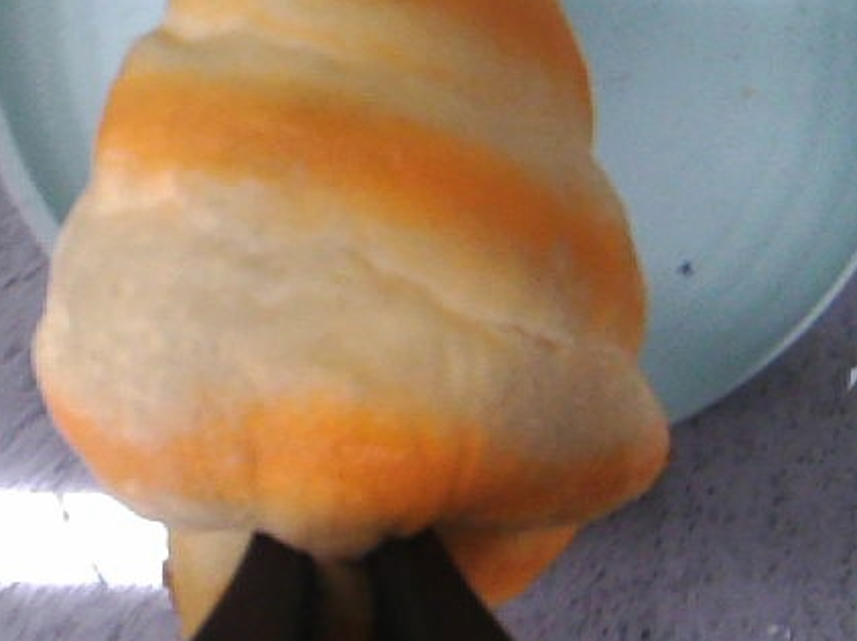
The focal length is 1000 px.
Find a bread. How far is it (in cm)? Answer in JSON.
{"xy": [342, 323], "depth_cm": 10.2}
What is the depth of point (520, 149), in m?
0.114
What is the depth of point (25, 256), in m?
0.229
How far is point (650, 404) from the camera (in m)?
0.133
